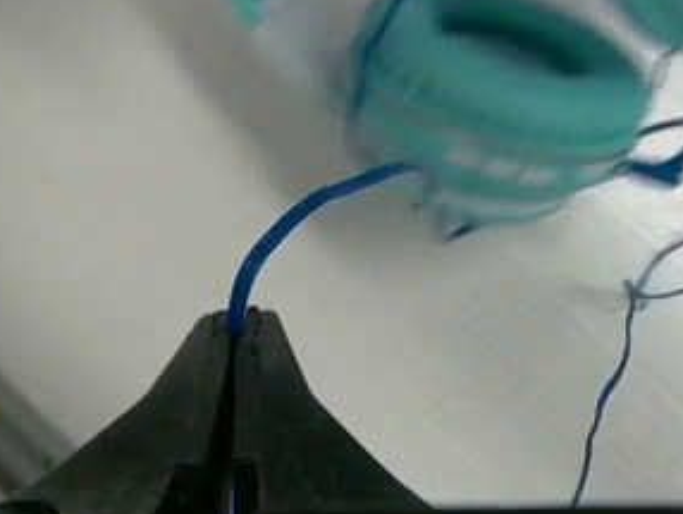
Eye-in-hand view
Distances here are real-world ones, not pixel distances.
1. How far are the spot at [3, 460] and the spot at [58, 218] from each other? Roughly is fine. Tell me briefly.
10 cm or so.
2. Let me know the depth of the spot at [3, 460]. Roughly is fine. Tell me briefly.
Close to 37 cm.
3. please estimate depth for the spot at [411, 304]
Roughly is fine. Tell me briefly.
Roughly 37 cm from the viewpoint.
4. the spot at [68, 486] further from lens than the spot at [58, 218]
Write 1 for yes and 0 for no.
0
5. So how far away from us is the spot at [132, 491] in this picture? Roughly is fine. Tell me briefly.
Close to 8 cm.
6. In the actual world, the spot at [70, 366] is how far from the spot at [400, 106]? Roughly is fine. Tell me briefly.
About 18 cm apart.
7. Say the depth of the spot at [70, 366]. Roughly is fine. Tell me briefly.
Around 37 cm.
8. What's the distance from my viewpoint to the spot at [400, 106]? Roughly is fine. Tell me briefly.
Its depth is about 27 cm.
